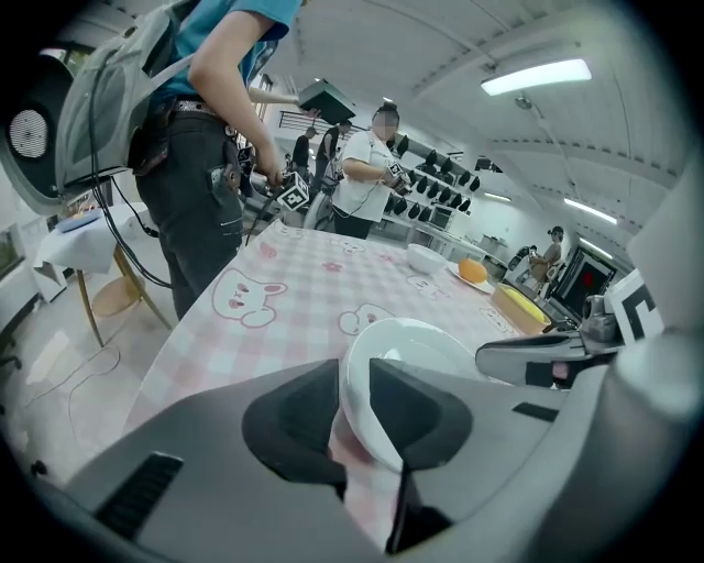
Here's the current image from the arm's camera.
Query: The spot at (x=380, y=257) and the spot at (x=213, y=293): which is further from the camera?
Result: the spot at (x=380, y=257)
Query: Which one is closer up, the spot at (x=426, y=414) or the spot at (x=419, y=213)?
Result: the spot at (x=426, y=414)
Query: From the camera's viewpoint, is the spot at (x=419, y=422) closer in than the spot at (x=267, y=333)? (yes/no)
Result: yes
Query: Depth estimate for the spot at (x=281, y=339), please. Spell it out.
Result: fifteen centimetres
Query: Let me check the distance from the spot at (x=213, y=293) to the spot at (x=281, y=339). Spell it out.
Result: nine centimetres
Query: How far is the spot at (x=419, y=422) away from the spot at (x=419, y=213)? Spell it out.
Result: two hundred eighty-seven centimetres
